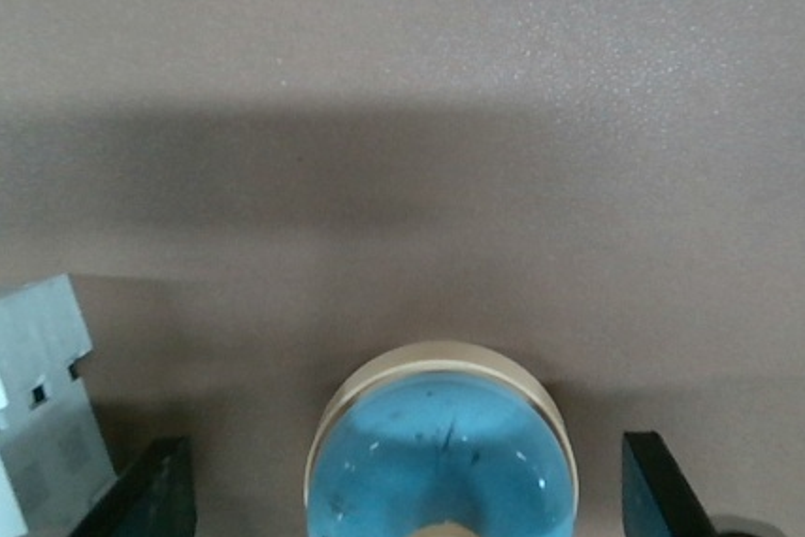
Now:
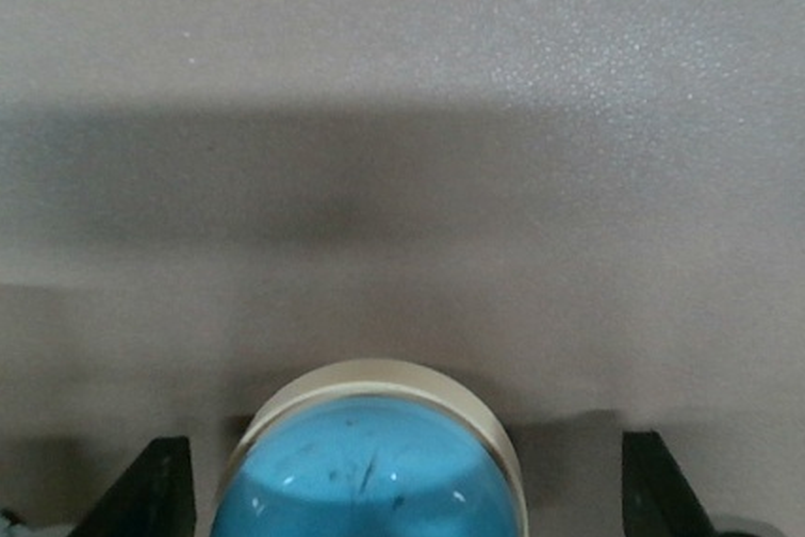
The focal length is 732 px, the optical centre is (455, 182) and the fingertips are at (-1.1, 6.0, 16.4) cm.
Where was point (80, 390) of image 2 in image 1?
[187, 368]
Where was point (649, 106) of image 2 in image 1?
[680, 121]
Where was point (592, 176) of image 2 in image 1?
[631, 182]
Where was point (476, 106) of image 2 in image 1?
[529, 121]
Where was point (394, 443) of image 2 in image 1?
[468, 411]
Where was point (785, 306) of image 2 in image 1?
[799, 293]
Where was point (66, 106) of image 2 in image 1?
[174, 122]
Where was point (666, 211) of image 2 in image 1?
[695, 212]
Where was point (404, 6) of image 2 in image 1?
[468, 35]
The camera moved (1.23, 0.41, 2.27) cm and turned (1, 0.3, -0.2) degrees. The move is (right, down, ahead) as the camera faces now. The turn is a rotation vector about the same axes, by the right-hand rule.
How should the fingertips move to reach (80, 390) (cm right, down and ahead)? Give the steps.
Same point in image 1: (187, 368)
Lens distortion: small
With the camera's turn undone = (187, 368) rotated by (-1, -0.3, 0.2) degrees = (181, 381)
Disparity in x = 181 - 80 = 101 px
Pixels from centre = 181 - 455 = -274 px
Depth = (focal length * move right - pixels from centre * move ahead) / disparity = (732 * 1.23 - (-274) * 2.27) / 101 = (900.36 - (-621.98)) / 101 = 1522.34 / 101 = 15.1 cm
Right of the camera = (x - centre x) * depth / focal length = (80 - 455) * 15.1 / 732 = -7.7 cm
Down from the camera = (y - centre y) * depth / focal length = (390 - 182) * 15.1 / 732 = 4.3 cm
From the fingertips = (right, down, depth) - fingertips = (-7.7, 4.3, 15.1) - (-1.1, 6.0, 16.4) = (-6.6, -1.7, -1.3) cm
Would closing now pinch that exact spot? no
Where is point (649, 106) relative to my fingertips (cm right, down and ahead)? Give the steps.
Same point in image 1: (680, 121)
Lens distortion: small
With the camera's turn undone = (680, 121) rotated by (-1, -0.3, 0.2) degrees = (676, 135)
Disparity in y = 135 - 106 = 29 px
Pixels from centre = 135 - 182 = -47 px
Depth = (focal length * move down - pixels from centre * move ahead) / disparity = (732 * 0.41 - (-47) * 2.27) / 29 = (300.12 - (-106.69)) / 29 = 406.81 / 29 = 14.0 cm
Right of the camera = (x - centre x) * depth / focal length = (649 - 455) * 14.0 / 732 = 3.7 cm
Down from the camera = (y - centre y) * depth / focal length = (106 - 182) * 14.0 / 732 = -1.5 cm
From the fingertips = (right, down, depth) - fingertips = (3.7, -1.5, 14.0) - (-1.1, 6.0, 16.4) = (4.8, -7.5, -2.4) cm
Would closing now pinch that exact spot? no
